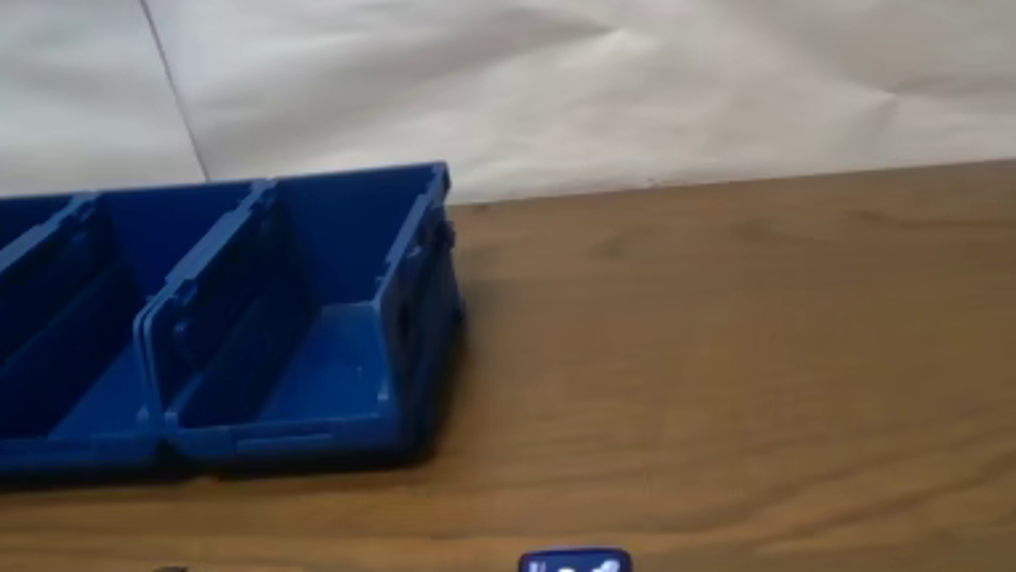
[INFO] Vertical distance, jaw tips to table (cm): 17
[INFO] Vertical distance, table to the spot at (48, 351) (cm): 3
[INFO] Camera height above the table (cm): 25
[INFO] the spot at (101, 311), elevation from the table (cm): 3
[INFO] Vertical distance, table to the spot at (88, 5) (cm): 16
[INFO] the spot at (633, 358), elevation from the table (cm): 0
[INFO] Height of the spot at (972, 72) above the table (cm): 7
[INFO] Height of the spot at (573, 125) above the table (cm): 5
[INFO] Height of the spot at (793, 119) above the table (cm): 5
